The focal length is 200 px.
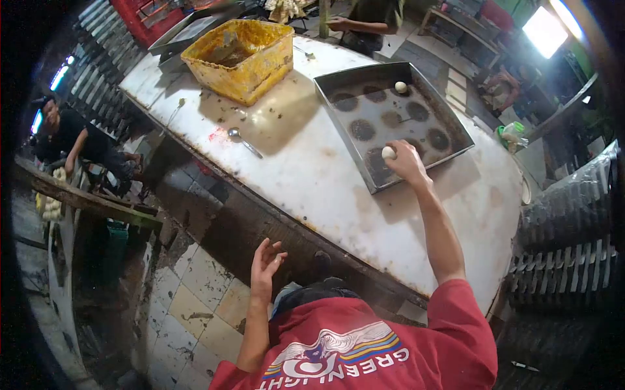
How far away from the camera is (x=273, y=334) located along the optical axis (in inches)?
16.00

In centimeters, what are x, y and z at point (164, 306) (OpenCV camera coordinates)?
(-146.1, 101.9, 128.2)

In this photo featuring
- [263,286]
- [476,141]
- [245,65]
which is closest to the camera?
[263,286]

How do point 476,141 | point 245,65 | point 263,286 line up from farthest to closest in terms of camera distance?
1. point 476,141
2. point 245,65
3. point 263,286

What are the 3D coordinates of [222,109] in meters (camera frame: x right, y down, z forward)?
(-0.342, -0.325, 0.611)

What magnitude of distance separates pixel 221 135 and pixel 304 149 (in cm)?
28.4

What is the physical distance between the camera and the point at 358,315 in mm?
377

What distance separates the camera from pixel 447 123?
57.7 cm

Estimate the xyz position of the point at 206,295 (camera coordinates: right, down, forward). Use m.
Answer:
(-0.915, 0.789, 1.321)

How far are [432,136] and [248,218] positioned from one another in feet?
4.195

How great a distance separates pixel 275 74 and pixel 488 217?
0.882 meters

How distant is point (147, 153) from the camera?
5.668 ft

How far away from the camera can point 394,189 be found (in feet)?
1.764

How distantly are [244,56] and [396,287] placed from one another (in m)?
1.008

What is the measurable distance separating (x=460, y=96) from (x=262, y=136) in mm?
2421

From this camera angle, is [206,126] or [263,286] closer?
[263,286]

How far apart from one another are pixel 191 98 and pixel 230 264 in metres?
1.187

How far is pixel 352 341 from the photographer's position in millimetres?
255

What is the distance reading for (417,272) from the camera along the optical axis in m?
0.483

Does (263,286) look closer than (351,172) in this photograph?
Yes

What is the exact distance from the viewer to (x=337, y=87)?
0.617 metres

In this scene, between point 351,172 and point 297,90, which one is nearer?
point 351,172

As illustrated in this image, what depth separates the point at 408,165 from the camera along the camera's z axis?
0.392 metres
